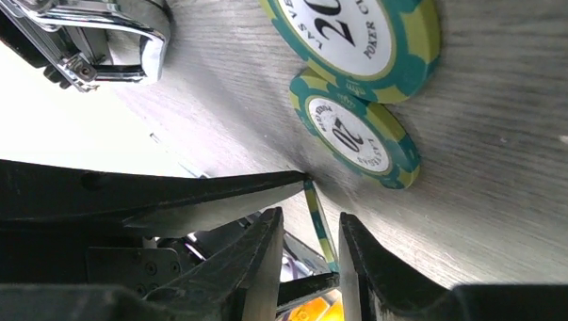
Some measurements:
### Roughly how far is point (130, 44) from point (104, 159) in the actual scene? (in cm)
54.4 cm

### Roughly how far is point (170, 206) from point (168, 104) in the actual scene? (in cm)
17.3 cm

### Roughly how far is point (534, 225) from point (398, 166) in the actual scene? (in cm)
3.1 cm

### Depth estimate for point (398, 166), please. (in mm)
94 mm

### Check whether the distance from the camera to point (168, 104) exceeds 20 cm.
yes

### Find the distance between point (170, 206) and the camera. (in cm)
15.5 cm

